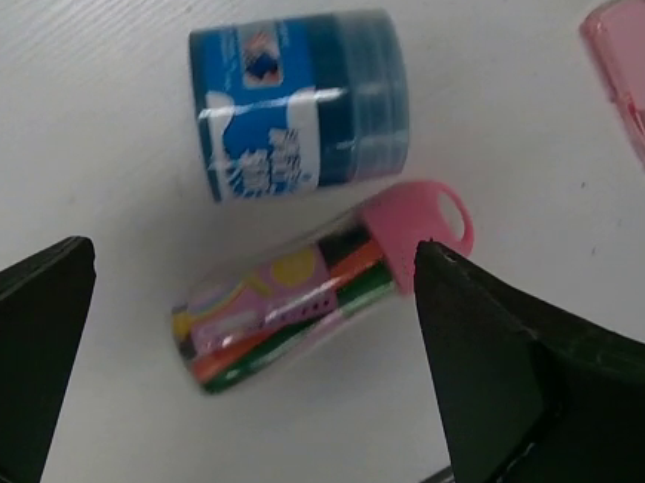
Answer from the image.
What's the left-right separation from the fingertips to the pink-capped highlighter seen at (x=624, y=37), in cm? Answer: 15.5 cm to the right.
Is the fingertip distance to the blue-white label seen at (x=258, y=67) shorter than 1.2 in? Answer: Nope.
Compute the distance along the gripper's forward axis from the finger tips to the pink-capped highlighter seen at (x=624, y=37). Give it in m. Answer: 0.124 m.
